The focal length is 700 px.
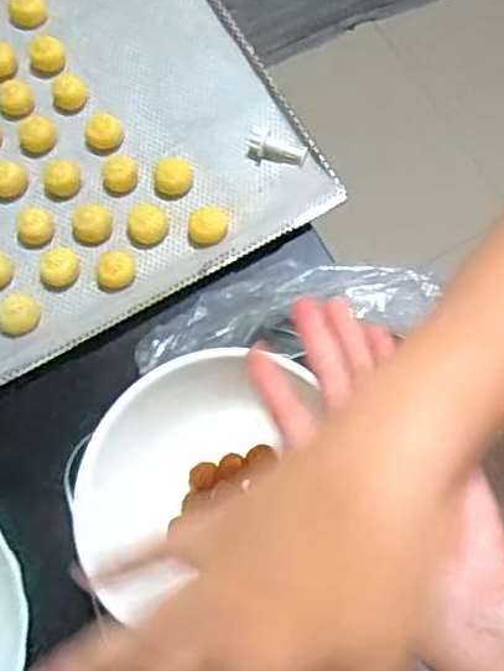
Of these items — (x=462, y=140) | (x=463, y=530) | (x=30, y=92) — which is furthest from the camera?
(x=462, y=140)

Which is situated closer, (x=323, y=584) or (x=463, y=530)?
(x=323, y=584)

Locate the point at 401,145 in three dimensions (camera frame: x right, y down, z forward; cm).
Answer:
(41.0, -52.1, 181.4)

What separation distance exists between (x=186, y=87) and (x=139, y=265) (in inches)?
6.72

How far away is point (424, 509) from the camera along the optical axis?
251 mm

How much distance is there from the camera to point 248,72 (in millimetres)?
601

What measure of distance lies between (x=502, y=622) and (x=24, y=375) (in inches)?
15.44

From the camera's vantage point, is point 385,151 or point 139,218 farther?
point 385,151

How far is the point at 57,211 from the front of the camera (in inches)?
23.56

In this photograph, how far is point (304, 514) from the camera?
24.6 centimetres

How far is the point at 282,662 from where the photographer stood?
0.775ft

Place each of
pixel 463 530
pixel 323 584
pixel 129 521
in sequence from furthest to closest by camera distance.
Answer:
1. pixel 129 521
2. pixel 463 530
3. pixel 323 584

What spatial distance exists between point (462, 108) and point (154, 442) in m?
1.56

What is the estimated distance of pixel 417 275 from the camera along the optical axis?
0.50 meters

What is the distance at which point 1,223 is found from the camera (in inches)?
23.93

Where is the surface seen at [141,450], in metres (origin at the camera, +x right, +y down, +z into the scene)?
(-0.070, 0.073, 0.492)

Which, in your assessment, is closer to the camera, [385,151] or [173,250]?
[173,250]

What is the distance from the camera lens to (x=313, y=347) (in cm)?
34.5

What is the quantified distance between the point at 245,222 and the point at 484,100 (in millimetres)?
1437

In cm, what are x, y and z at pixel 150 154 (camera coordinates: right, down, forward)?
(-8.4, -15.9, 60.6)

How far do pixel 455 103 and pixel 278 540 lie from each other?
1734 millimetres

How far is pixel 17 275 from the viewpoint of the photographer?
57.9 cm

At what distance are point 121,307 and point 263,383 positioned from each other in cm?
23.4
